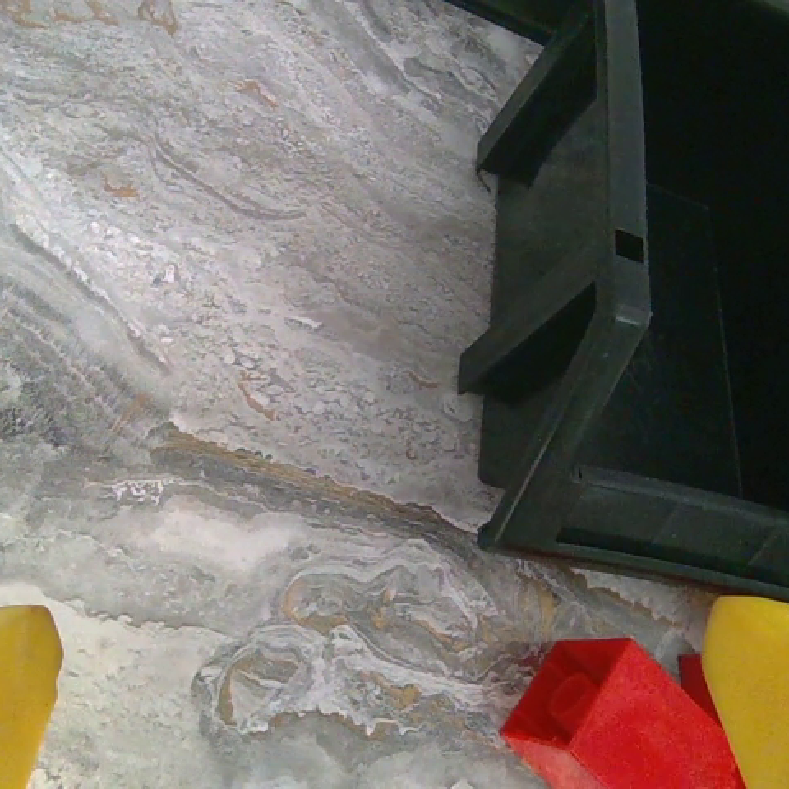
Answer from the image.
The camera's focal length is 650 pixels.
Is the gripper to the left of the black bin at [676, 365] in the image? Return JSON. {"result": true}
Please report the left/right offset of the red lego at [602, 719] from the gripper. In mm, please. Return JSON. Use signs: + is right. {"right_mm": 52}
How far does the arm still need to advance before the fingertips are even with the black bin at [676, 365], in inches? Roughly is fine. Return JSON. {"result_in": 6}
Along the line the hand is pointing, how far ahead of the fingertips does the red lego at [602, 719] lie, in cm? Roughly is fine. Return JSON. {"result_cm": 3}
